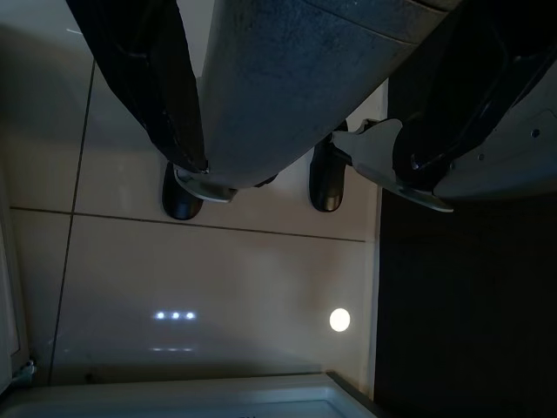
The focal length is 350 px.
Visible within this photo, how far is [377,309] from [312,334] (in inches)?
6.86

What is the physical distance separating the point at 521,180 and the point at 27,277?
0.62 metres

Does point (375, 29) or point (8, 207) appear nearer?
point (375, 29)

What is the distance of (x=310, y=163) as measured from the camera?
0.67 meters

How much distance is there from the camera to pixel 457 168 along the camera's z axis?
1.034ft

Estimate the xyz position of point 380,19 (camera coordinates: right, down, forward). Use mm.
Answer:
(29, -56, 98)

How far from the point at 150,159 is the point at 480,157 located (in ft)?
1.59

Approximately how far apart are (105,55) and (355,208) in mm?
660

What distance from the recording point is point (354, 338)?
66.5 centimetres

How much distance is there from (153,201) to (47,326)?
0.799ft

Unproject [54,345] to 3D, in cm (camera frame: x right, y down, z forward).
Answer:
(-34.0, 19.8, 51.8)

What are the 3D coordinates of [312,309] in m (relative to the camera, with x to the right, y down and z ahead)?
(0.062, 0.178, 0.648)

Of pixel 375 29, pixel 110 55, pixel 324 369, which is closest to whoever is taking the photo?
pixel 110 55

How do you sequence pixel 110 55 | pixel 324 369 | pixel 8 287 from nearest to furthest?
pixel 110 55, pixel 8 287, pixel 324 369

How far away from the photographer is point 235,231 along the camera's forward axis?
0.62 metres

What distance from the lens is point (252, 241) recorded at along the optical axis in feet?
2.06

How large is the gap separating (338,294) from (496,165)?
45.3 cm

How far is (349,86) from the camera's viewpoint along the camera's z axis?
0.12 m

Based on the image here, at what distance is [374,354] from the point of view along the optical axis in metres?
0.71

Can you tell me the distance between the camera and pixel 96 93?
55.1cm

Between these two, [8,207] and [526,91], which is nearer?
[526,91]

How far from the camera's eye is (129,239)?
56.1 cm

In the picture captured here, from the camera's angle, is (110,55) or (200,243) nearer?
(110,55)
